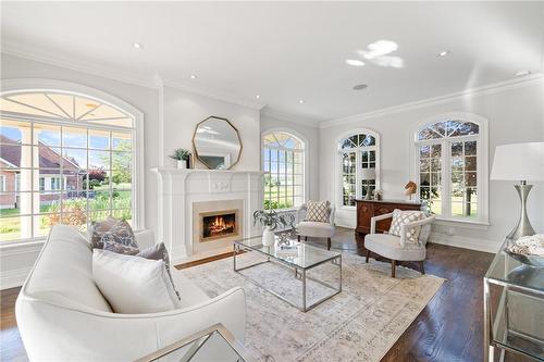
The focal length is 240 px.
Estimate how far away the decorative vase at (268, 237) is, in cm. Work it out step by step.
Endpoints: (268, 226), (268, 246)
True size: about 26.2 cm
Size in the image = 246 - 226 = 20 px
Distance from the camera = focal length * true size / size in the image = 240 * 26.2 / 20 = 314.4 cm
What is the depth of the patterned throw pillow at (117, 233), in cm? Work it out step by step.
Endpoints: (90, 234), (134, 234)
True size: about 34.3 cm
Size in the image = 134 - 90 = 44 px
Distance from the camera = focal length * true size / size in the image = 240 * 34.3 / 44 = 187.1 cm
